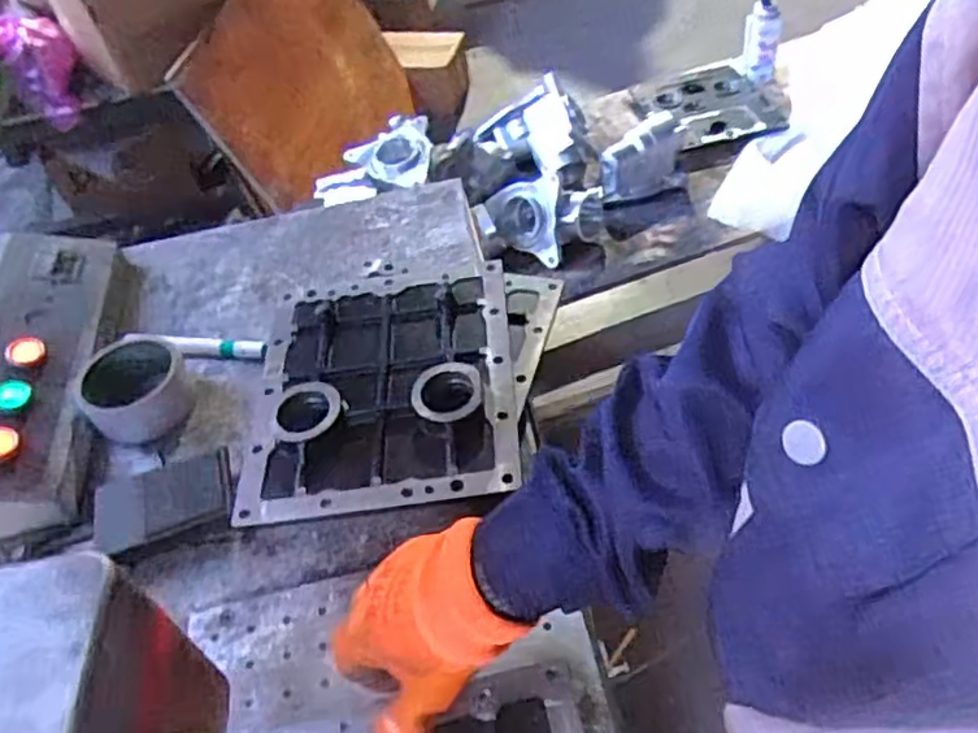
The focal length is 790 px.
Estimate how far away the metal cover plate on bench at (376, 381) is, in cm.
64.8
